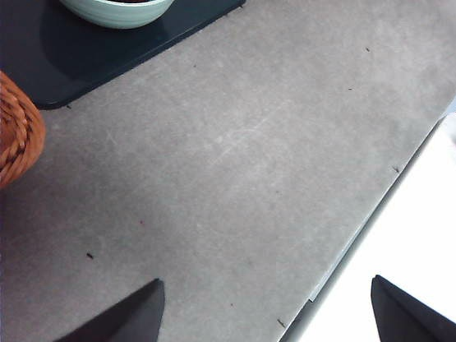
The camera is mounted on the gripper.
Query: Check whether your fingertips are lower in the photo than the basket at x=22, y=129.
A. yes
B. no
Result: A. yes
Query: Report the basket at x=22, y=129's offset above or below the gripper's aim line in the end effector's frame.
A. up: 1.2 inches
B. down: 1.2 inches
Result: A. up: 1.2 inches
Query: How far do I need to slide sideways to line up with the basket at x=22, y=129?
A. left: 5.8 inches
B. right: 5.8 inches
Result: A. left: 5.8 inches
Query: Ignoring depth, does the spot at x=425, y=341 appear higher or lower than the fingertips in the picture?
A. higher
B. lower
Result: B. lower
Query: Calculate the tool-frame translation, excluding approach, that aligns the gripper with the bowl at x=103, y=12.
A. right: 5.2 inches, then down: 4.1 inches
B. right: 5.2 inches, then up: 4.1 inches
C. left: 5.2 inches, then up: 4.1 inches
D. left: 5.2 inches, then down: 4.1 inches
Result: C. left: 5.2 inches, then up: 4.1 inches
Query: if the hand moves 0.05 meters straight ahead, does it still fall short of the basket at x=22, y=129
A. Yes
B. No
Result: A. Yes
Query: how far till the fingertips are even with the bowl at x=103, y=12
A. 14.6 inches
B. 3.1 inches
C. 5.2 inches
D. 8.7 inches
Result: D. 8.7 inches
